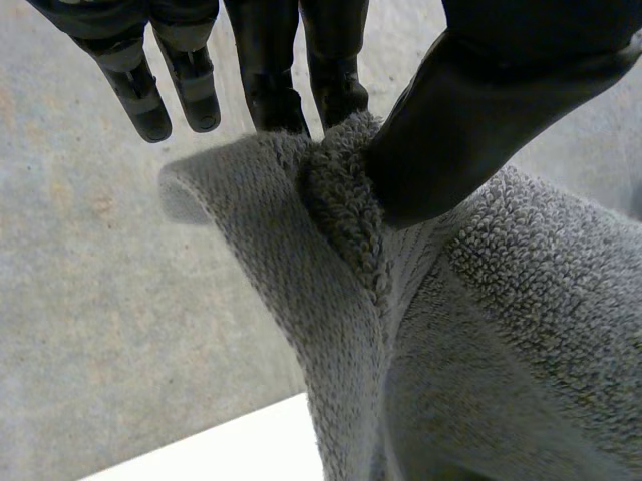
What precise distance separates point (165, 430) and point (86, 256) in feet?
1.040

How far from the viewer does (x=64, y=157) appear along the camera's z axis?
2.038ft

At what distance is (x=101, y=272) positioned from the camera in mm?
633

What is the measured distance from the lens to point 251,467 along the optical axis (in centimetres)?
53.9

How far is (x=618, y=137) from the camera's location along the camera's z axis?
1.199 meters

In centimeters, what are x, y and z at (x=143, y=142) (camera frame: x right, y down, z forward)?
(-30.4, -17.3, 66.9)

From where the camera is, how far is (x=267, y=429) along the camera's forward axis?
0.636 metres

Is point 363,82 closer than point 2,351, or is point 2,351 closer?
point 2,351

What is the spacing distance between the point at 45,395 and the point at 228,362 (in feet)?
0.907

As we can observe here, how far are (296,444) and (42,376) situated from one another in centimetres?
39.9

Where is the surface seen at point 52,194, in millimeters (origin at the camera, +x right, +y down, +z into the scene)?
(-422, -77, 612)

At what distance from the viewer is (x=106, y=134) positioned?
646 mm

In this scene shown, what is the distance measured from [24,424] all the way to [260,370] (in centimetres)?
36.1

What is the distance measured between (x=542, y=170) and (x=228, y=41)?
0.857m

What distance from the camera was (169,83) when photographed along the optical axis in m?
0.688

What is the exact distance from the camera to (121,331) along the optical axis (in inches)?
25.21

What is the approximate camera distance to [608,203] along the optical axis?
3.873 ft

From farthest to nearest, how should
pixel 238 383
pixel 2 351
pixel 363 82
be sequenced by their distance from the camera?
1. pixel 363 82
2. pixel 238 383
3. pixel 2 351

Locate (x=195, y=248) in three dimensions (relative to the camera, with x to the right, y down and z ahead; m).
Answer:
(-0.223, 0.007, 0.693)

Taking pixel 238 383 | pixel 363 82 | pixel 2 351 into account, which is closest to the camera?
pixel 2 351

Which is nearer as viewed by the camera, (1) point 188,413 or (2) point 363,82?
(1) point 188,413

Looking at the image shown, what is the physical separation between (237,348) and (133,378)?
0.173 metres

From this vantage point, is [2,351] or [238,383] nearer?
[2,351]
